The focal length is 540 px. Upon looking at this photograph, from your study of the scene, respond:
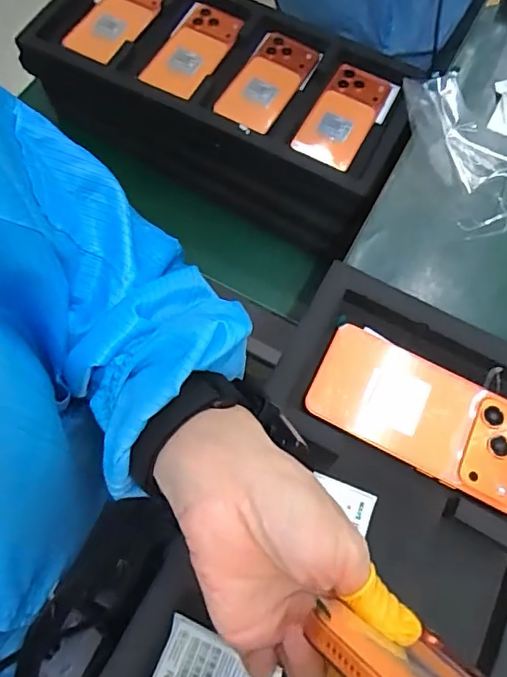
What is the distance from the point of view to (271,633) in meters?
0.260

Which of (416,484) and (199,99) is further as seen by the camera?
(199,99)

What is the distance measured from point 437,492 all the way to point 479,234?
9.00 inches

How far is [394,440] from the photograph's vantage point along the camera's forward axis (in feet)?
1.297

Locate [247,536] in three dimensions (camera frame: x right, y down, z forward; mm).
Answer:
(-3, 83, 240)

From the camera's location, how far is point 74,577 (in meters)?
0.446

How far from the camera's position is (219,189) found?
0.698 meters

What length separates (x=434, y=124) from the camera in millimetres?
495

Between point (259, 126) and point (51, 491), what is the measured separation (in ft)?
1.631

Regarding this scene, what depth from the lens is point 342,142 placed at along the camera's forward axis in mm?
633

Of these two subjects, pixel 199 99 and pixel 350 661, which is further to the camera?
pixel 199 99

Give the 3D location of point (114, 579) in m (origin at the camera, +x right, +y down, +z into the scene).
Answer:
(-0.110, 0.189, 0.454)

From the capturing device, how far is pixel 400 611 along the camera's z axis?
0.861 ft

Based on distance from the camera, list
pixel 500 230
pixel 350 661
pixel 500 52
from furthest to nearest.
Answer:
1. pixel 500 52
2. pixel 500 230
3. pixel 350 661

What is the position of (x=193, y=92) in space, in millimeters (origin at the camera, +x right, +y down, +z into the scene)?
(-74, -301, 630)

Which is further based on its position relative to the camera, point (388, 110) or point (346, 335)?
point (388, 110)

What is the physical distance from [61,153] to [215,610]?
0.829 feet

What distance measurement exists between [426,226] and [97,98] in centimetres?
43.2

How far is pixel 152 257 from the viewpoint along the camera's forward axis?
35.4cm

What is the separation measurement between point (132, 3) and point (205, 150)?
227mm

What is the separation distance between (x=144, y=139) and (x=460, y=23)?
0.490 m

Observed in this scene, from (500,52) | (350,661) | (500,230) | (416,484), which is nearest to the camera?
(350,661)

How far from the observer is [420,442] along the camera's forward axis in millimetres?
393
